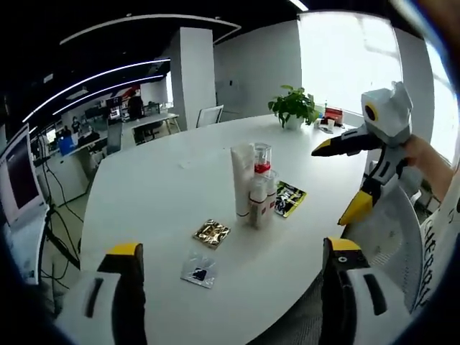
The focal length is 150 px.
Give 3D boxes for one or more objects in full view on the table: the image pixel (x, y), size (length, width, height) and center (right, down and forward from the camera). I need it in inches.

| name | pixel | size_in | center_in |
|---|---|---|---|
| small white bottle | [258, 195] | [1.2, 1.1, 4.7] | [2.2, 2.7, 11.7] |

